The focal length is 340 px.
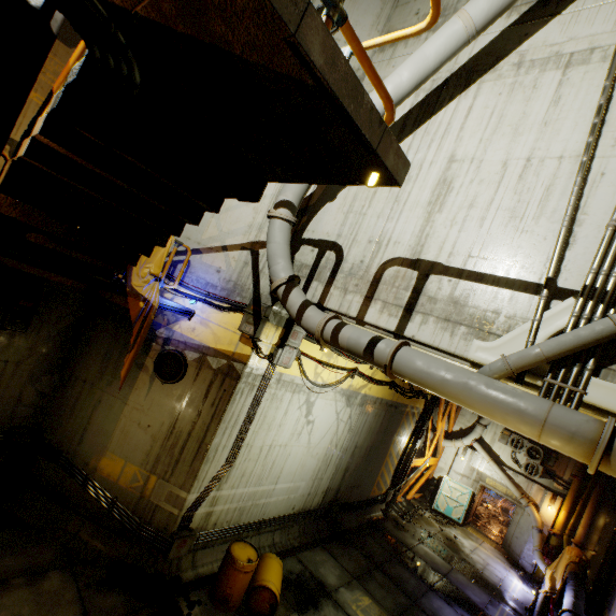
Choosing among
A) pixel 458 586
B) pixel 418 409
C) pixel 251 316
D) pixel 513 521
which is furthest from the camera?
pixel 513 521

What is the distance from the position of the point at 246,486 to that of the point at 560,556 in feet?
51.4

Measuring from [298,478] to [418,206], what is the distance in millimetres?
8918

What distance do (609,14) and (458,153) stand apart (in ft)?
8.97

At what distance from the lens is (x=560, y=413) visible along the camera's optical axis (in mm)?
3820

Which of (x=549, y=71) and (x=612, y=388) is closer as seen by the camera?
(x=612, y=388)

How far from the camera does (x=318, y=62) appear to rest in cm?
210

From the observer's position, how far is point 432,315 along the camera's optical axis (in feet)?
18.5

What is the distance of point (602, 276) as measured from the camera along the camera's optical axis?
14.1 feet

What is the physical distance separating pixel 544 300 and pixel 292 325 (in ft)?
17.6

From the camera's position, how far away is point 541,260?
492 cm

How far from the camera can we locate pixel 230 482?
8772 millimetres

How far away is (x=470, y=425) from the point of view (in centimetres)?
2082

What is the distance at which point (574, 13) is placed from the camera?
5.78 meters

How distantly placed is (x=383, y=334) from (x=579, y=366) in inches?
112

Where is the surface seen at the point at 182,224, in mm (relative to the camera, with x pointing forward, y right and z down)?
(5330, -1941, -1287)

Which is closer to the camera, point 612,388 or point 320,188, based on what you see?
point 612,388

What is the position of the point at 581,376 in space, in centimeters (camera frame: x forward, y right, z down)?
(414, 329, 83)

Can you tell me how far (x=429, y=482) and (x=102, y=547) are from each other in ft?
61.1

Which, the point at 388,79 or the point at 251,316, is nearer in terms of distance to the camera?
the point at 388,79

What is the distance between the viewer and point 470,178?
5.98m

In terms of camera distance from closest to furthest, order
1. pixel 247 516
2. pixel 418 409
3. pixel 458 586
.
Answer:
pixel 247 516, pixel 458 586, pixel 418 409

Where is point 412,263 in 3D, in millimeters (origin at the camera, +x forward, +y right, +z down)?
(6150, 1853, -779)
